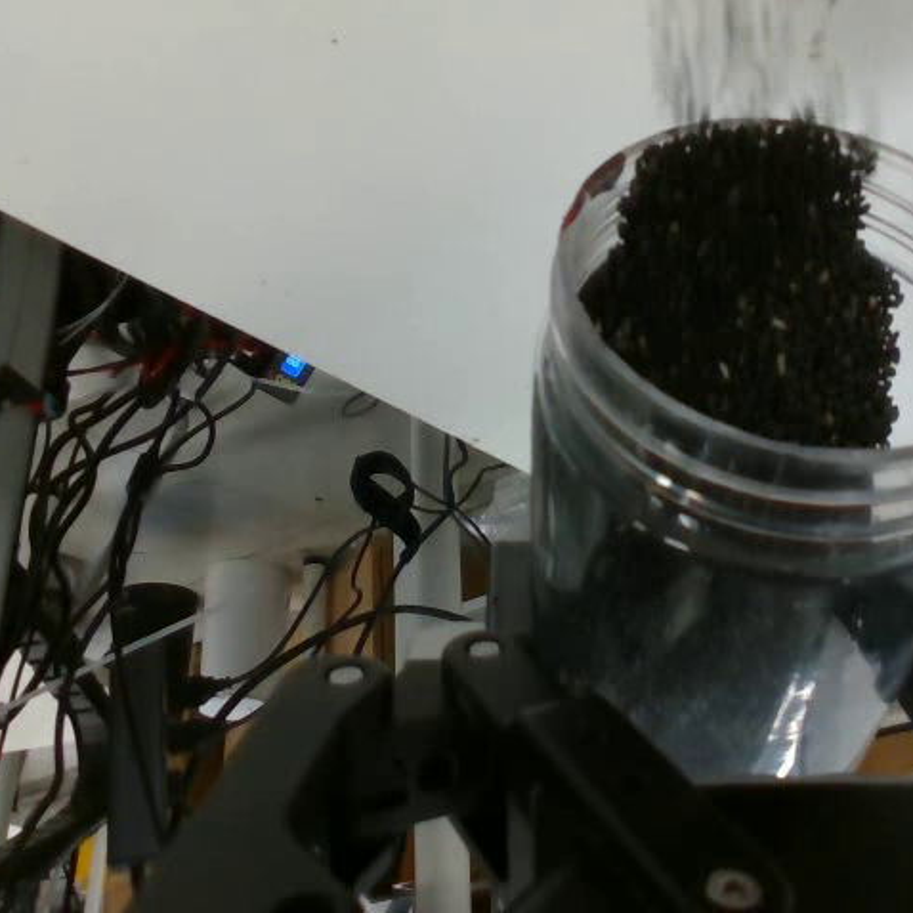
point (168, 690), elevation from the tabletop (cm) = 5.5
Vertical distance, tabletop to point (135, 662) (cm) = 4.1
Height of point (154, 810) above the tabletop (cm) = 11.7
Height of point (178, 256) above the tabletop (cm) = 0.0
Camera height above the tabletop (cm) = 25.0
